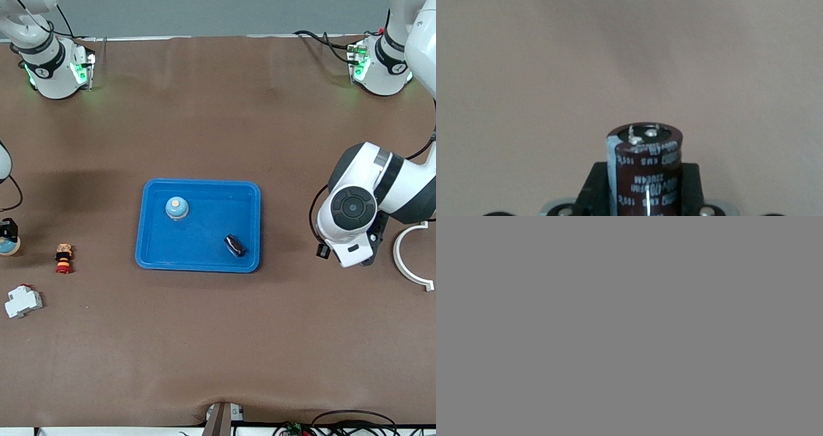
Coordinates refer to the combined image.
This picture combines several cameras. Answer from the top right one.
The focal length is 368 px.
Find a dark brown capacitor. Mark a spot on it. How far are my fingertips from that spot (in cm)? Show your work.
Where the fingertips would meet: pixel (645, 196), depth ≈ 16.4 cm
Dark brown capacitor: pixel (645, 192), depth ≈ 13.3 cm
Ahead = object depth - fingertip depth = 13.3 - 16.4 = -3.1 cm
Right of the fingertips ≈ 0.2 cm
Down from the fingertips ≈ -1.3 cm
Straight-line distance = √(ahead² + right² + down²) = √((-3.1)² + 0.2² + (-1.3)²) = 3.4 cm
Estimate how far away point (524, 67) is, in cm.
29.0
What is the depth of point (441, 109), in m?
0.32
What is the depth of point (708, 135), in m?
0.26
